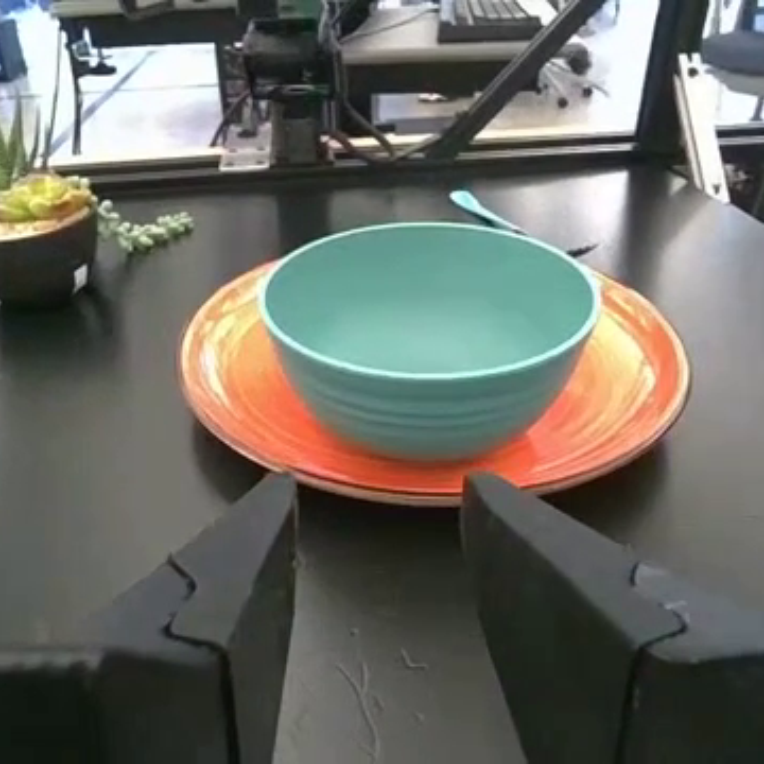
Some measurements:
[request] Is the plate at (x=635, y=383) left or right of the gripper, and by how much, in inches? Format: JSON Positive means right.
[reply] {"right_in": 5.7}
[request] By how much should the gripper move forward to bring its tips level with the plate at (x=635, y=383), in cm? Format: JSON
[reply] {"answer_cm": 22.3}
